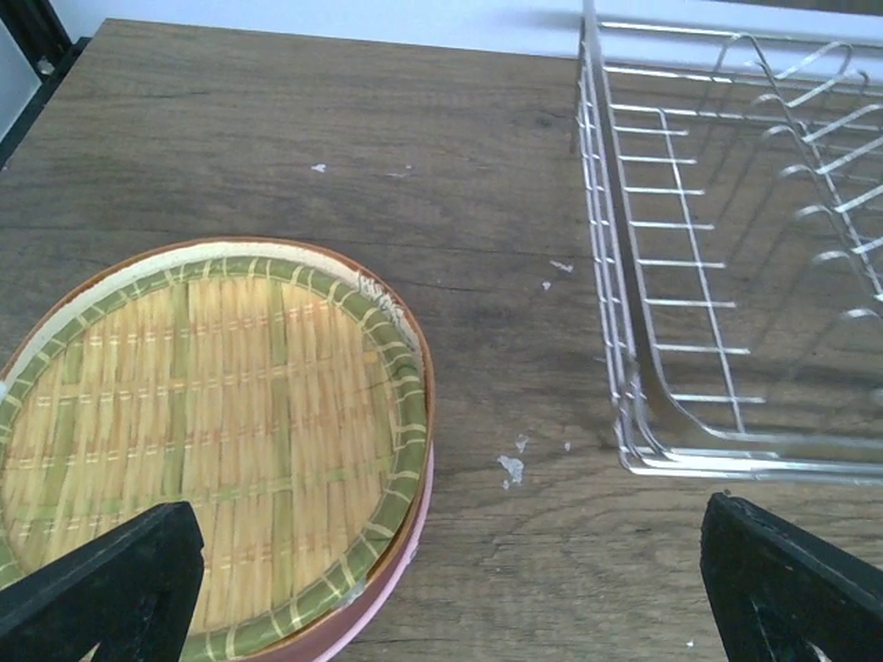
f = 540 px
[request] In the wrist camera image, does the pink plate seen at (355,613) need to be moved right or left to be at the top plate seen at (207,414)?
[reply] left
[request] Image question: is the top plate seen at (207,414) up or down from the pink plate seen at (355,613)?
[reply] up
